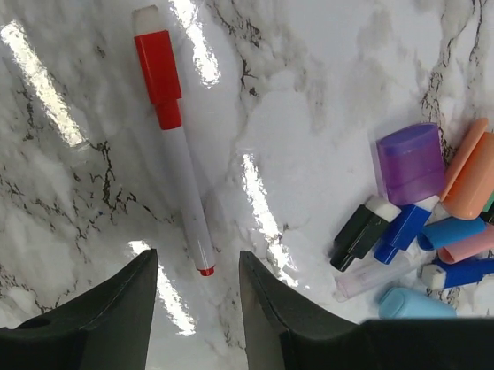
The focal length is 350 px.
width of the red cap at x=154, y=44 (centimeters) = 1.2
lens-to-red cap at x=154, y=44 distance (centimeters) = 11.9
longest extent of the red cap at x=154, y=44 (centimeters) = 3.5
